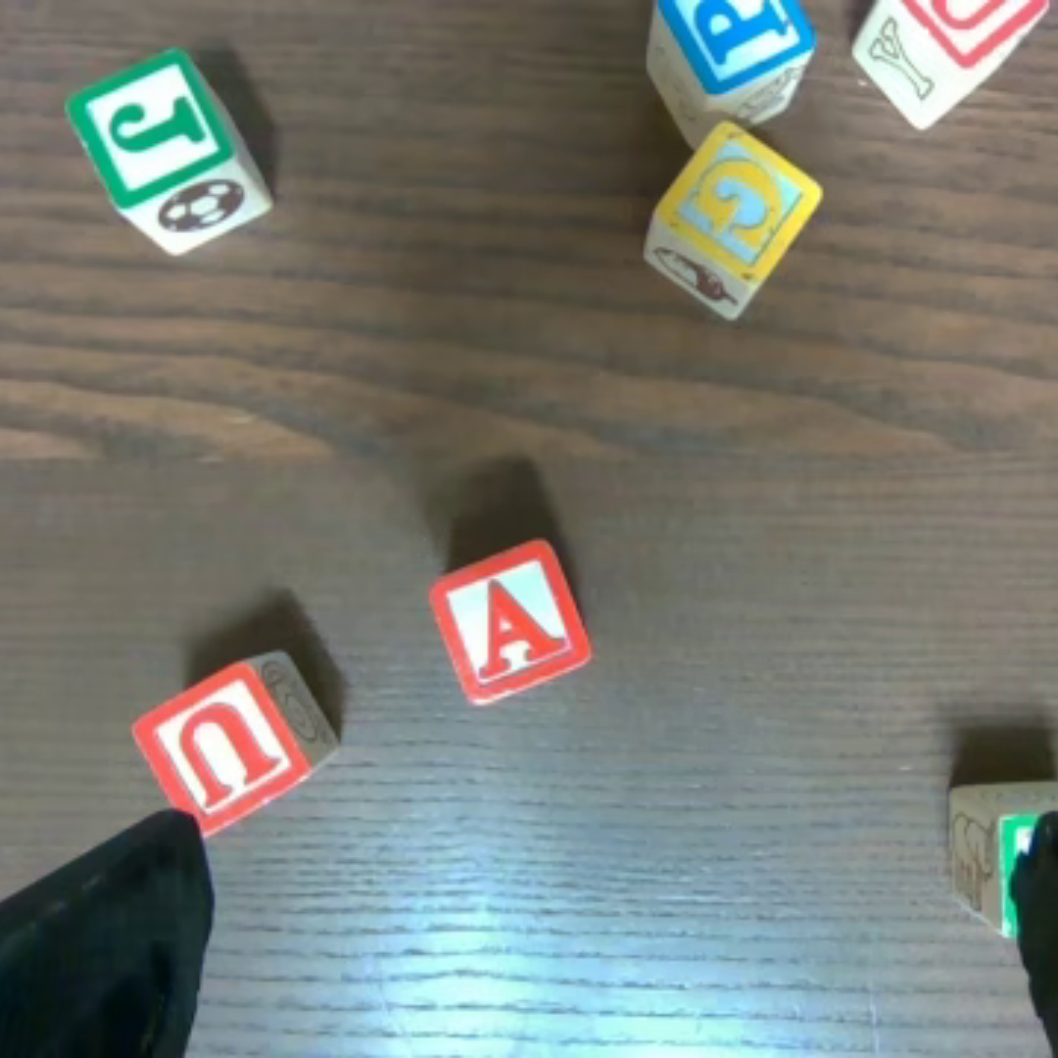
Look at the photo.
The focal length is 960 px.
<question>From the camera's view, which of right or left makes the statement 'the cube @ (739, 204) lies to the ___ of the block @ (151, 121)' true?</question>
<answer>right</answer>
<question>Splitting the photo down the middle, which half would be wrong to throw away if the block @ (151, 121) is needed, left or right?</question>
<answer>left</answer>
